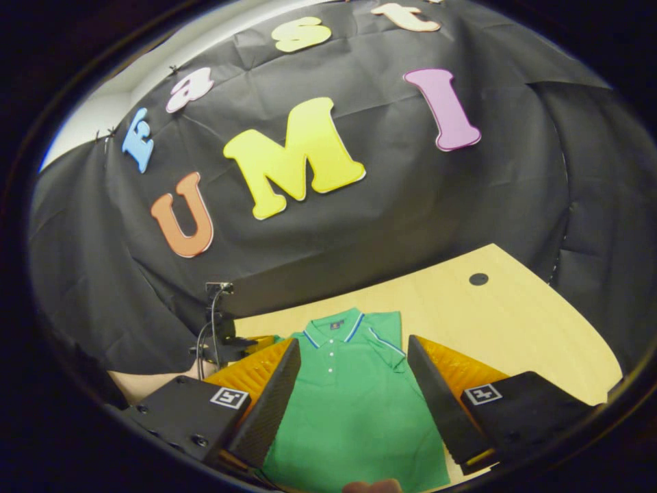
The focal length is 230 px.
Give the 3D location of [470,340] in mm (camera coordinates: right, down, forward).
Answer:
(282, 217, 338)

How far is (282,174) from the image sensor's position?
587 mm

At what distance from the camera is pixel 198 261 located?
0.723 m

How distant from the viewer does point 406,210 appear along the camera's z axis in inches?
23.07

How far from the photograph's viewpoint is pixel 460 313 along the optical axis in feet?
1.379

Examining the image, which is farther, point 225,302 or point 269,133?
point 225,302

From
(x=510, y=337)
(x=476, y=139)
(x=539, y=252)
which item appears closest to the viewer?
(x=510, y=337)

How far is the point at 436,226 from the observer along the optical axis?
601 millimetres

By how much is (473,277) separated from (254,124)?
0.815 meters

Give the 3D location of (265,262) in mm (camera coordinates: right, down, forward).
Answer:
(-205, 58, 698)

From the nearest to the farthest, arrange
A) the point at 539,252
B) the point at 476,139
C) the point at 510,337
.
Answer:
the point at 510,337, the point at 476,139, the point at 539,252

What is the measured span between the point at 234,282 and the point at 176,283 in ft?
1.048

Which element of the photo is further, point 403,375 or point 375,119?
point 375,119

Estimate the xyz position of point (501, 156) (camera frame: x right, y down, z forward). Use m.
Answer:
(0.518, -0.324, 0.461)

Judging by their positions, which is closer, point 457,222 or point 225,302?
point 457,222

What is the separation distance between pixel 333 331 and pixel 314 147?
1.858 ft

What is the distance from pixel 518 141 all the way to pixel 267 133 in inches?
30.86

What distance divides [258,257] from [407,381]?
58.2 centimetres

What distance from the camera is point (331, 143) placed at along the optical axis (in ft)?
1.767

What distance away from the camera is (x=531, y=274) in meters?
0.386

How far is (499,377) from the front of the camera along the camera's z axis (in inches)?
2.48

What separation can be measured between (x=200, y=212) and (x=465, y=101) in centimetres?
92.9

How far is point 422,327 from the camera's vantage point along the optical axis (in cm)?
44.0
